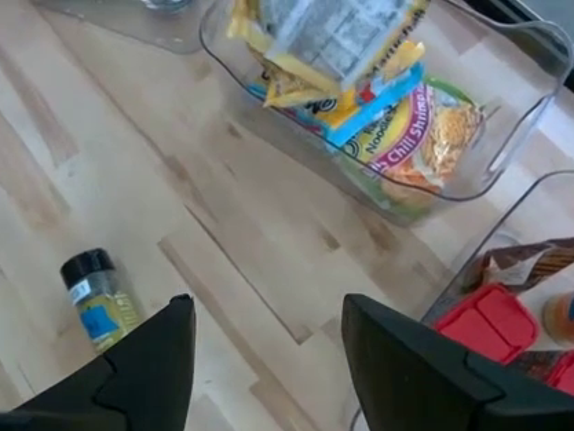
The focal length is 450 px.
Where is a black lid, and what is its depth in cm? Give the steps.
Pixel: (92, 260)
Endpoints: (61, 276), (108, 256)
Span in pixels = sqrt((108 - 61)^2 + (276 - 256)^2) = 51 px
Actual span: about 4.2 cm
Depth = focal length * actual span / span in pixels = 450 * 4.2 / 51 = 37.1 cm
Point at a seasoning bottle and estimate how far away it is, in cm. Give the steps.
Pixel: (102, 302)
Endpoints: (77, 309), (120, 288)
Span in pixels = sqrt((120 - 77)^2 + (309 - 288)^2) = 48 px
Actual span: about 3.9 cm
Depth = focal length * actual span / span in pixels = 450 * 3.9 / 48 = 36.6 cm
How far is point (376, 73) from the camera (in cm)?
33.8
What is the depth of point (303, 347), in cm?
38.8
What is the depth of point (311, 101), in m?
0.37
